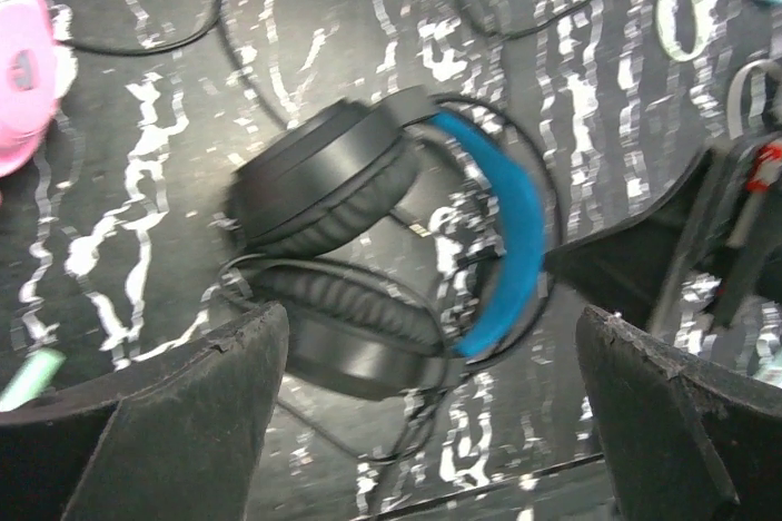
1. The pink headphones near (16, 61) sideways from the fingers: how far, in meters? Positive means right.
-0.170
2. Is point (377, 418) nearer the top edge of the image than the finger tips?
no
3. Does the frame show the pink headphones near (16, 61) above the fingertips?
yes
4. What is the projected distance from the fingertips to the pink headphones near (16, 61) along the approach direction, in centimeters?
10.3
